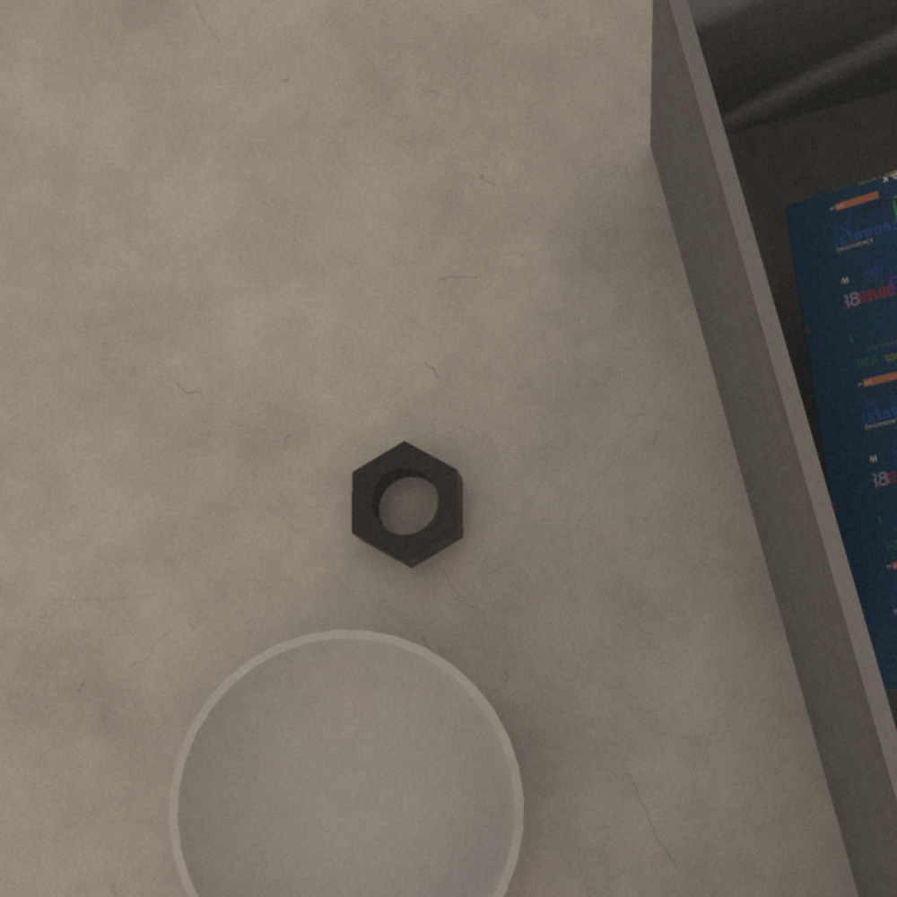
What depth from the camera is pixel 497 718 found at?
2.000 ft

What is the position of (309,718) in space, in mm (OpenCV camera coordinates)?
(-50, 98, 657)

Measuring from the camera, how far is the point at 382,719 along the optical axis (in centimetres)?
65.8

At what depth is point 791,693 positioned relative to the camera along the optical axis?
0.65 metres

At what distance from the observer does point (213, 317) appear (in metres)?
0.70

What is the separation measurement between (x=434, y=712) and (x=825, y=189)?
242 mm

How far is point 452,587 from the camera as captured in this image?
669mm

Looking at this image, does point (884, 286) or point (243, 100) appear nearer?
point (884, 286)

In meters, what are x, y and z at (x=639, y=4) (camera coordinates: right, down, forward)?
(0.074, -0.171, 0.701)

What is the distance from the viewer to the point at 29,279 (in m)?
0.71

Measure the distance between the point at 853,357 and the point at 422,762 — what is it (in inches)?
8.42

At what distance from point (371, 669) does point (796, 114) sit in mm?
261

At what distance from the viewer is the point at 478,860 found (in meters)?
0.63

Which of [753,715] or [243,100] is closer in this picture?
[753,715]

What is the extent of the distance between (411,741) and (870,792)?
188 mm

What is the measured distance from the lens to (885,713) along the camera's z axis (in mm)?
480

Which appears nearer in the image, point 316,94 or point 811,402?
point 811,402
